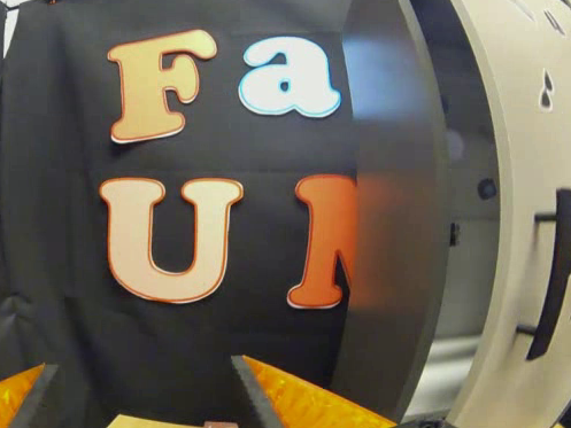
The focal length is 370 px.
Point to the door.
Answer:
(537, 173)

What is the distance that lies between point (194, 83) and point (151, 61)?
131mm

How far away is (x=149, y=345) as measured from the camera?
2.427 ft

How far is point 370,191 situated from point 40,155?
729 millimetres

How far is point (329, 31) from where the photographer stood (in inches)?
30.77

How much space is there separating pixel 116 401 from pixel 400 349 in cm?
74.1

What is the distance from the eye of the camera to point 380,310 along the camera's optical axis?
49.2 cm

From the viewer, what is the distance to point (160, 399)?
2.454ft

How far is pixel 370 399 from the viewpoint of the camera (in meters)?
0.44

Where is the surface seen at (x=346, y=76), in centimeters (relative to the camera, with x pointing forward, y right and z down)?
(77.3, 16.0, -33.6)

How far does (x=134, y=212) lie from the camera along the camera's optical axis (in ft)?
2.39

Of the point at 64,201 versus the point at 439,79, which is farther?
the point at 64,201

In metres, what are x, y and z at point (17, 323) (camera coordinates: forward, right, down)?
(0.648, -0.590, 0.307)

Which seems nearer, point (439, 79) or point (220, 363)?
point (439, 79)

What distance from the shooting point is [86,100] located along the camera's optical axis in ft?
2.42

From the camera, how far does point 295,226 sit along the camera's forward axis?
29.22 inches

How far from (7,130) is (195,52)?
51.6cm

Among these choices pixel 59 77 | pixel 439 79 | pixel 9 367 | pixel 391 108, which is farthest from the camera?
pixel 59 77
